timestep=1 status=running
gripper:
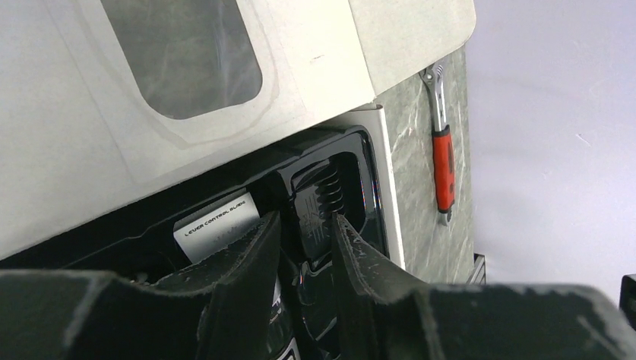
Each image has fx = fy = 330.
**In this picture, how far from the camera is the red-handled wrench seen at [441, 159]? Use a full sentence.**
From the viewpoint of this photo, the red-handled wrench seen at [441, 159] is 39.4 cm away.

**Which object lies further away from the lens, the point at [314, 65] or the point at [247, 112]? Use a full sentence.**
Between the point at [314, 65] and the point at [247, 112], the object deeper in the scene is the point at [314, 65].

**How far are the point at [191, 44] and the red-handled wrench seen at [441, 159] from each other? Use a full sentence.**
The red-handled wrench seen at [441, 159] lies at a distance from the point at [191, 44] of about 31.8 cm.

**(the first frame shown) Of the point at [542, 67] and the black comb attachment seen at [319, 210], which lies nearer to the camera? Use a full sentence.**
Between the point at [542, 67] and the black comb attachment seen at [319, 210], the one closer to the camera is the black comb attachment seen at [319, 210].

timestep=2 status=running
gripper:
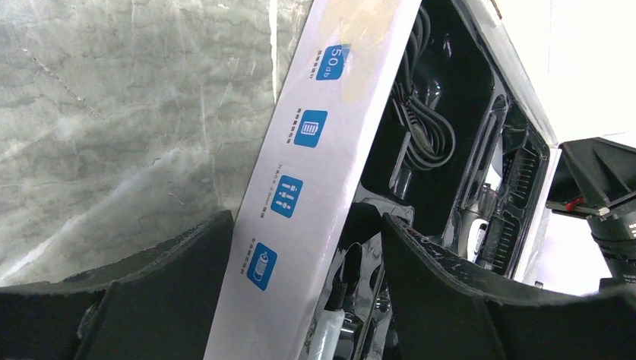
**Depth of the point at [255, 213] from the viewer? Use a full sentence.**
The depth of the point at [255, 213] is 14.3 cm.

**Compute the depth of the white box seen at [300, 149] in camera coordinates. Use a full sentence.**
Seen from the camera, the white box seen at [300, 149] lies at a depth of 13.3 cm.

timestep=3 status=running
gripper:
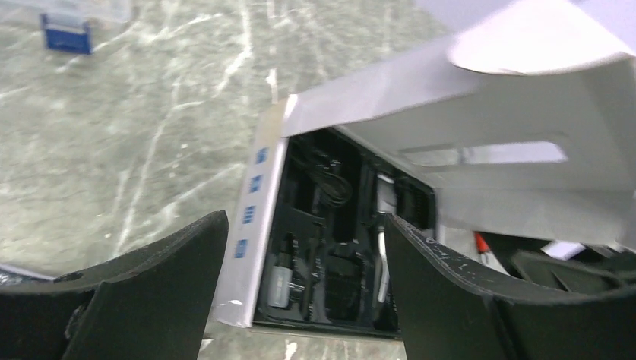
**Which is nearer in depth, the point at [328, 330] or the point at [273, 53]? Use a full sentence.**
Checking the point at [328, 330] against the point at [273, 53], the one with less depth is the point at [328, 330].

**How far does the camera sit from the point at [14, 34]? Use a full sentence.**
The picture puts the point at [14, 34] at a depth of 22.8 cm.

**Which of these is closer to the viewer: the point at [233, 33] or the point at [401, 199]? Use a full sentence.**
Of the point at [233, 33] and the point at [401, 199], the one in front from the camera's view is the point at [233, 33].

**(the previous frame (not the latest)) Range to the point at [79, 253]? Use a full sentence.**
From where the picture was taken, the point at [79, 253] is about 11.7 cm away.

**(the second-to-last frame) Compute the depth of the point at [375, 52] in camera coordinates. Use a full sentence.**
From the lens, the point at [375, 52] is about 11.6 cm away.

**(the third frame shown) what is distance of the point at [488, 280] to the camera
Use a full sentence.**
The distance between the lens and the point at [488, 280] is 7.5 cm.

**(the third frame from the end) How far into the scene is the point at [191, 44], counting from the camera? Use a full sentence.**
In camera coordinates, the point at [191, 44] has a depth of 15.8 cm.

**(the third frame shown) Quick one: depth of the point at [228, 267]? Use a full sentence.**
From where the picture was taken, the point at [228, 267] is about 27.6 cm away.

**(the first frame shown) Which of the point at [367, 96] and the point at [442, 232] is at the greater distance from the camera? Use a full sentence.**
Of the point at [367, 96] and the point at [442, 232], the more distant from the viewpoint is the point at [442, 232].

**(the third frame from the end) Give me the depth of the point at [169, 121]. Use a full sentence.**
The estimated depth of the point at [169, 121] from the camera is 9.5 cm.

